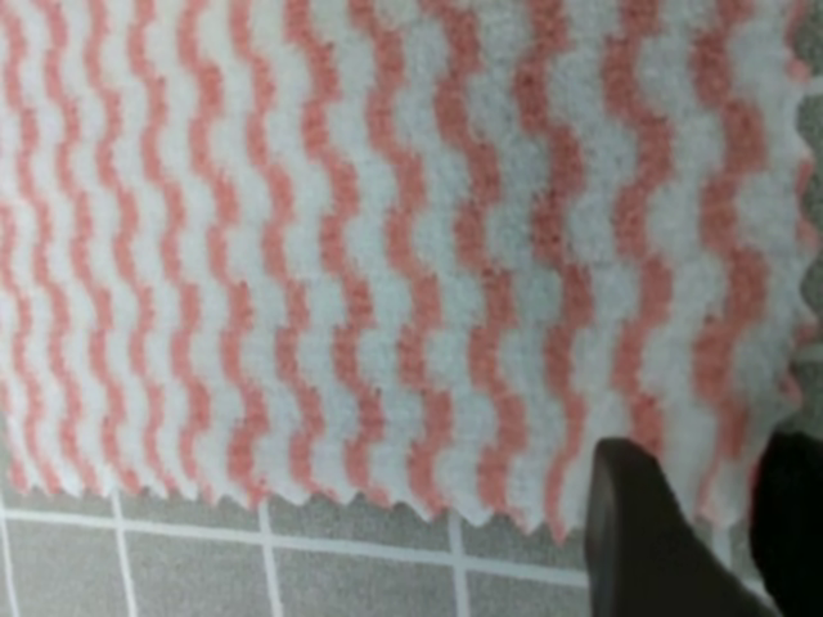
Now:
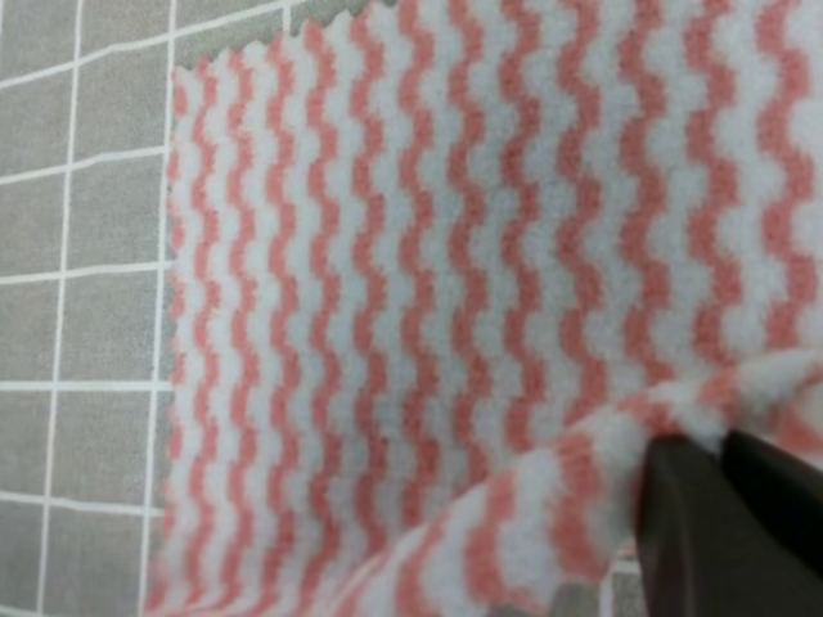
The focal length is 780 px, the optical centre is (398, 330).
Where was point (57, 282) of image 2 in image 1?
out of view
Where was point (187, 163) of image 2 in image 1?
out of view
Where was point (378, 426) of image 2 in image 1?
[155, 66]
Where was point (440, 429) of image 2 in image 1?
[220, 50]
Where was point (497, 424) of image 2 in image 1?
[278, 25]
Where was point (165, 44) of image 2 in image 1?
out of view
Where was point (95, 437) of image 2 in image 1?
out of view
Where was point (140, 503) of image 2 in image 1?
out of view
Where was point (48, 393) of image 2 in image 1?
out of view
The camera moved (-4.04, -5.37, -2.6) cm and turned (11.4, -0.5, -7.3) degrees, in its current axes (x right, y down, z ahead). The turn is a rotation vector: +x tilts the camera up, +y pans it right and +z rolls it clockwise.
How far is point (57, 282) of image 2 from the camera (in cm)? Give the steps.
Same point in image 1: out of view, so can't triangulate
Depth by eye ~ 27.5 cm
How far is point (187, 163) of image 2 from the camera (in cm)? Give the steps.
Same point in image 1: out of view, so can't triangulate
Depth by eye ~ 24.9 cm
